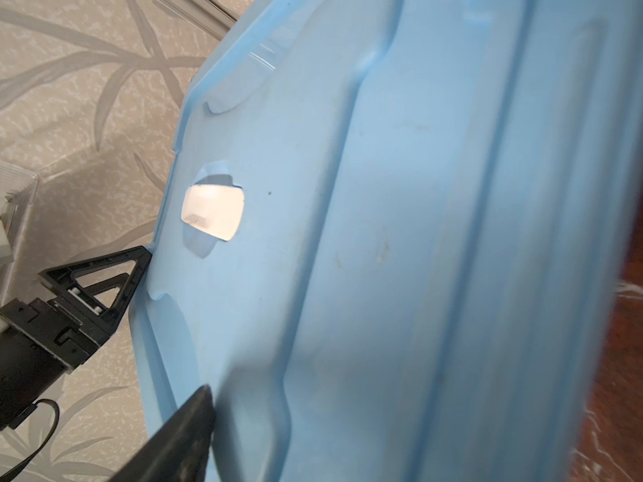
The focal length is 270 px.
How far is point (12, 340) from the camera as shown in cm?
20.2

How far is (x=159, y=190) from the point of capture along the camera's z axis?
0.48m

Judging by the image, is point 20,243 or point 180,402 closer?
point 180,402

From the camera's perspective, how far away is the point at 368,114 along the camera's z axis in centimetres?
8.1

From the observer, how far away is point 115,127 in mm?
420

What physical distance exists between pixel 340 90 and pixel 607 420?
0.20 m

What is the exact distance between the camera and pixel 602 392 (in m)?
0.15

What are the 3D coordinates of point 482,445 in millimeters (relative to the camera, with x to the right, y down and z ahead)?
(33, 39, 56)

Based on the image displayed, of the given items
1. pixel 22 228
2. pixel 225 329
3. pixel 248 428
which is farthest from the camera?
pixel 22 228

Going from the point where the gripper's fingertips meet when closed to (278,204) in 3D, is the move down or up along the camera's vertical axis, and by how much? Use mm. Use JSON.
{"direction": "up", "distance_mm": 64}

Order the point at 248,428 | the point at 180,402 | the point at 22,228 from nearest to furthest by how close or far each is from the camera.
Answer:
the point at 248,428
the point at 180,402
the point at 22,228

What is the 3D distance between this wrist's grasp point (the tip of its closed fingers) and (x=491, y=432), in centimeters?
5.6

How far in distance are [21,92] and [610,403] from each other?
0.65 m

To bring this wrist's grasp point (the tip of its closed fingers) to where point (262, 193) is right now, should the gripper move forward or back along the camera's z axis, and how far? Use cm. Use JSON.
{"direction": "forward", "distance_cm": 2.1}

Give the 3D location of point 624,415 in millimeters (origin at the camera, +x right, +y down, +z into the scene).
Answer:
(155, 83, 142)

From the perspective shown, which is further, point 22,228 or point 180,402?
point 22,228

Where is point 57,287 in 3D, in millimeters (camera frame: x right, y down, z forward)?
(-203, 33, 202)

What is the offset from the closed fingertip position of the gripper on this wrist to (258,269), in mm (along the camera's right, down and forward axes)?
(-20, -41, 9)

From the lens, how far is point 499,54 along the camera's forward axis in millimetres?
56

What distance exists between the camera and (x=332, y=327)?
0.08 metres

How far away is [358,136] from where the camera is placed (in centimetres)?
8.3

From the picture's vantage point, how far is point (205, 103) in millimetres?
248

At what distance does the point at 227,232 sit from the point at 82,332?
0.585 feet

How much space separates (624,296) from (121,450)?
87.5cm

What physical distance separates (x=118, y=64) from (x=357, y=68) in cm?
48.6

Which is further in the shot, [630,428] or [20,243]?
[20,243]

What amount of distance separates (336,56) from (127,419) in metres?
0.79
